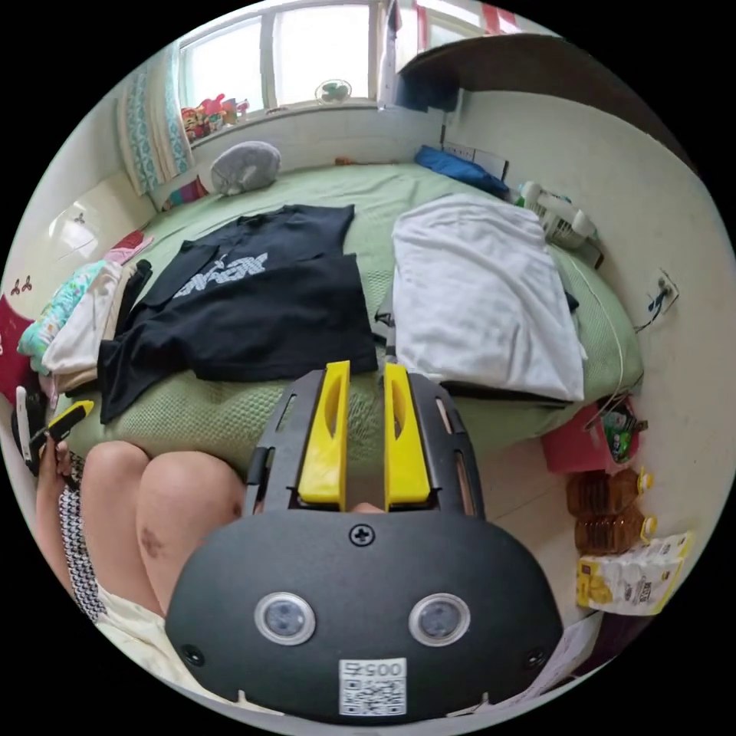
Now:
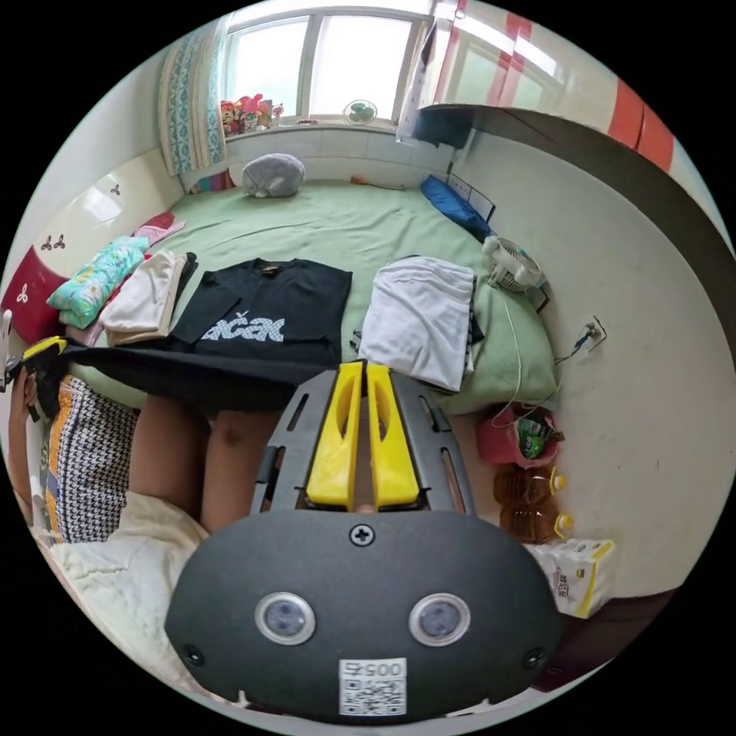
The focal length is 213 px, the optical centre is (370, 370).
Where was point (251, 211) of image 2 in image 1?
[223, 208]
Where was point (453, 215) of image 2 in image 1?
[463, 176]
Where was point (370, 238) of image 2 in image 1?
[372, 199]
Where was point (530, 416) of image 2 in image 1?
[614, 408]
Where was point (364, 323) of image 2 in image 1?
[394, 297]
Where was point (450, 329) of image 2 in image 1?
[546, 292]
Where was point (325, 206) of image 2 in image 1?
[308, 185]
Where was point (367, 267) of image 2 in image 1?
[377, 225]
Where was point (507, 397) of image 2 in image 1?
[612, 389]
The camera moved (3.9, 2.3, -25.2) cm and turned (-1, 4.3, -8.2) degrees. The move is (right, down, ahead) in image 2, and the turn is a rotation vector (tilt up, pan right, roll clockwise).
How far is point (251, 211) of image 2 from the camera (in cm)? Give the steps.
Same point in image 1: (223, 208)
Lens distortion: too large to triangulate
Estimated depth ~ 82.4 cm
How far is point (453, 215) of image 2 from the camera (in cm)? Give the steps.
Same point in image 1: (463, 176)
Lens distortion: too large to triangulate
Estimated depth ~ 92.5 cm
